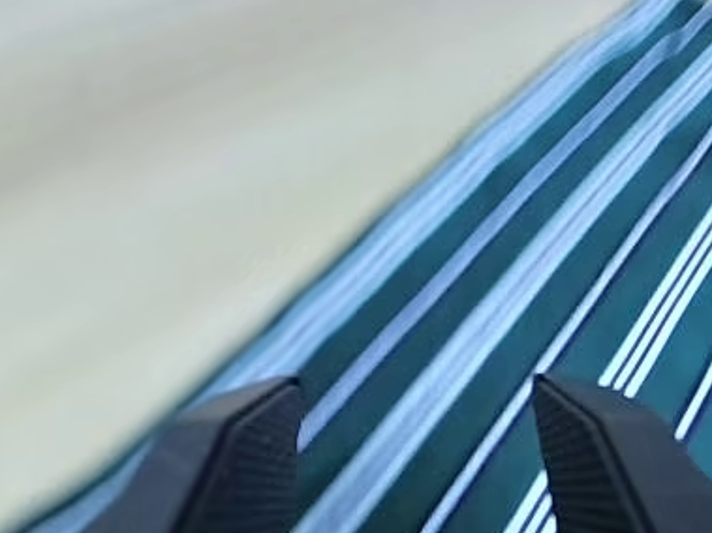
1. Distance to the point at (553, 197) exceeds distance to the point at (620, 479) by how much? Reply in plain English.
157 mm, approximately.
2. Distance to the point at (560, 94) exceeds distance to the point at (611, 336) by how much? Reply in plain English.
75 mm, approximately.
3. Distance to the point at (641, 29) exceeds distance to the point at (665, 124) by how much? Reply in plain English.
43 mm, approximately.
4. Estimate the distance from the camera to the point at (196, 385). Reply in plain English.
Estimated at 157 mm.
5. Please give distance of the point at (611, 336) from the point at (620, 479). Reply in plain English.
Approximately 130 mm.
